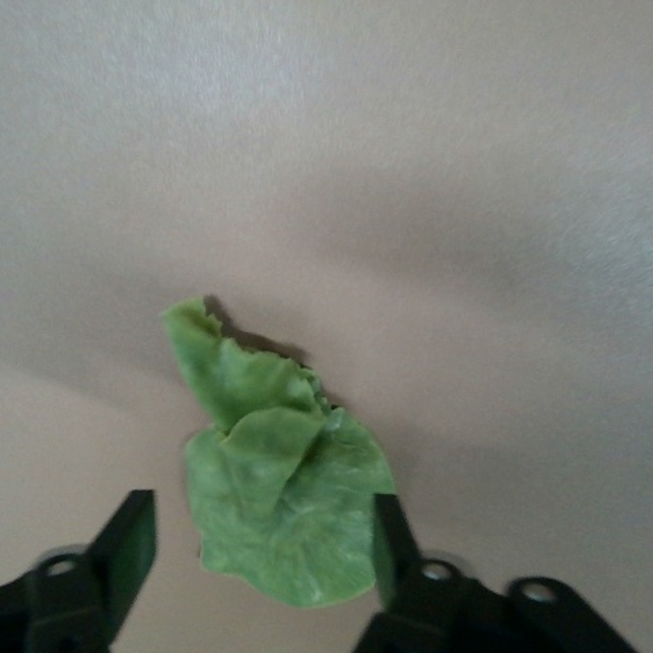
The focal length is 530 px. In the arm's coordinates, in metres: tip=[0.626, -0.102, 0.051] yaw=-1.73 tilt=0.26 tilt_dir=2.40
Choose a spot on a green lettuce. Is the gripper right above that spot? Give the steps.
Green lettuce: pixel (285, 472)
Spot straight below the gripper: (282, 470)
Gap right in the image ~ 0.001 m
Gap up in the image ~ -0.002 m
Image right, in the arm's axes = (cos(yaw), sin(yaw)) = (cos(-1.73), sin(-1.73)) = (-0.159, -0.987)
Image up, in the arm's axes = (-sin(yaw), cos(yaw)) = (0.987, -0.159)
Move = gap right * image right + gap up * image up = 0.001 * (-0.159, -0.987) + (-0.002) * (0.987, -0.159) = (-0.002, -0.001) m
New position = tip + move = (0.626, -0.102) + (-0.002, -0.001) = (0.624, -0.103) m
Length of the move = sqrt((-0.002)**2 + (-0.001)**2) = 0.002 m
Lined up (within 0.02 m)? 0.002 < 0.02, so yes
